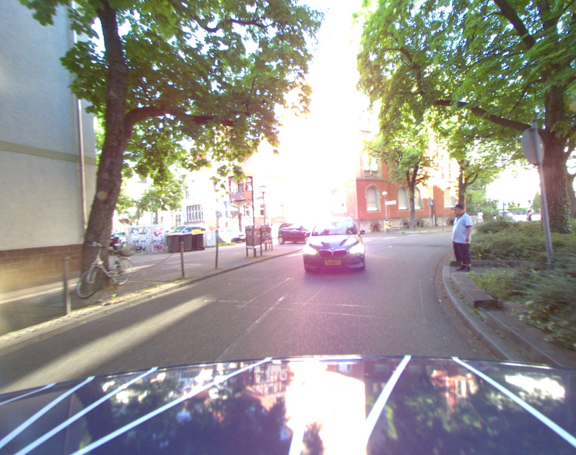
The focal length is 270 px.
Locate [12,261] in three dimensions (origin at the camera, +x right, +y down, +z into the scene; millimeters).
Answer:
(-7616, 938, 8553)

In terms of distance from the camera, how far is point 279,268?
987cm

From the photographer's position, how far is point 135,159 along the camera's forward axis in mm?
10196

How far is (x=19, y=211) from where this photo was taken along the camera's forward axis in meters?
8.77

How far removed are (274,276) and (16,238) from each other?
7.45 m

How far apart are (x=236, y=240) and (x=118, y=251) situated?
16.8 metres

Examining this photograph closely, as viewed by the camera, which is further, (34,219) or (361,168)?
(361,168)

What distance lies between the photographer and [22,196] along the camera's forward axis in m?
8.83

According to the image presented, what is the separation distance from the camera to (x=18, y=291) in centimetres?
817

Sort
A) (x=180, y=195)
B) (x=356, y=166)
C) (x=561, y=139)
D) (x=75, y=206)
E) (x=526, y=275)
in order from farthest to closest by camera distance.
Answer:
(x=180, y=195) → (x=356, y=166) → (x=75, y=206) → (x=561, y=139) → (x=526, y=275)

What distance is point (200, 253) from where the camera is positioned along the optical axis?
16224 mm

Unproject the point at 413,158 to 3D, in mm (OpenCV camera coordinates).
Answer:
(10243, -5543, 20575)

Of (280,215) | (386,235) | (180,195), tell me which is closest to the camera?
(386,235)

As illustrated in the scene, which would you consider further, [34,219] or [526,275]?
[34,219]

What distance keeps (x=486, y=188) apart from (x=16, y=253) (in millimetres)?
59806

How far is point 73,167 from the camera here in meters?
10.0

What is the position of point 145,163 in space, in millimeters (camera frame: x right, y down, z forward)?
(-5212, -2406, 10728)

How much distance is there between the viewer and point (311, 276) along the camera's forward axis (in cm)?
788

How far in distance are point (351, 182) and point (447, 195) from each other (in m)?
13.1

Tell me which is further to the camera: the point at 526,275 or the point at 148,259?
the point at 148,259

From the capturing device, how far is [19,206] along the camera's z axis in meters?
8.75

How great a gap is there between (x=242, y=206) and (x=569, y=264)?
40743mm

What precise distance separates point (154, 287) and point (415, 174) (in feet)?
76.0
